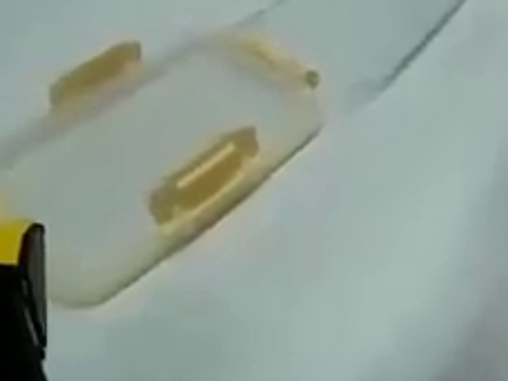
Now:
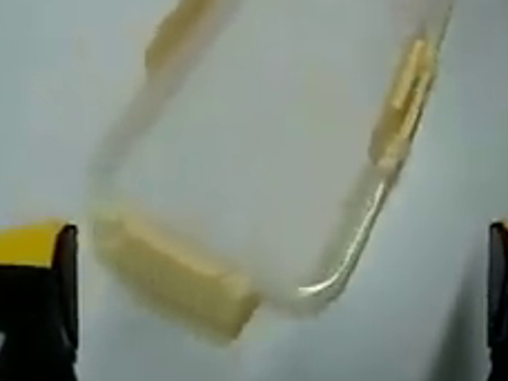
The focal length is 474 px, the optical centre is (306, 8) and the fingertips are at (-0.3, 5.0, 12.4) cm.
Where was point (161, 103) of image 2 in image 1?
[53, 134]
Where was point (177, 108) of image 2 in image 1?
[61, 142]
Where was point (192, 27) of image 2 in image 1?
[98, 85]
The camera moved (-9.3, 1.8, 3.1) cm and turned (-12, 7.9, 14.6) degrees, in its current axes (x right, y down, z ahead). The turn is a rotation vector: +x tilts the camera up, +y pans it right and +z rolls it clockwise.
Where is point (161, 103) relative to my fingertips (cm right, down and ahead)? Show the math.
In image 1: (53, 134)
Lens distortion: too large to triangulate
Estimated depth ≈ 19.8 cm
Right of the camera ≈ -6.3 cm
Down from the camera ≈ 4.2 cm
Offset = (right, down, depth) − fingertips = (-6.3, 4.2, 19.8) − (-0.3, 5.0, 12.4) = (-6.0, -0.8, 7.4) cm
Is that point where the fingertips would close? no
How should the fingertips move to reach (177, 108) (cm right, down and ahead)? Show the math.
In image 1: (61, 142)
Lens distortion: too large to triangulate
Estimated depth ≈ 19.6 cm
Right of the camera ≈ -5.6 cm
Down from the camera ≈ 4.3 cm
Offset = (right, down, depth) − fingertips = (-5.6, 4.3, 19.6) − (-0.3, 5.0, 12.4) = (-5.3, -0.7, 7.2) cm
Is that point where the fingertips would close? no
